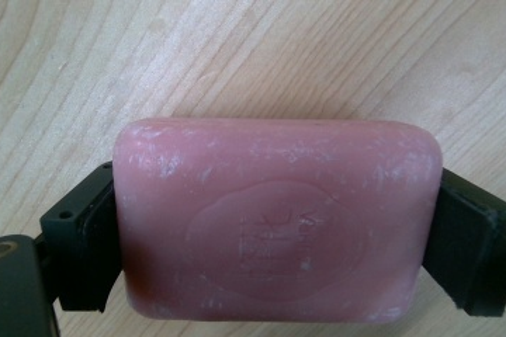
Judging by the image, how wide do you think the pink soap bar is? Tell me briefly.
Around 0.051 metres across.
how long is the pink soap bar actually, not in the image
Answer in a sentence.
I'd put the pink soap bar at 0.077 metres.
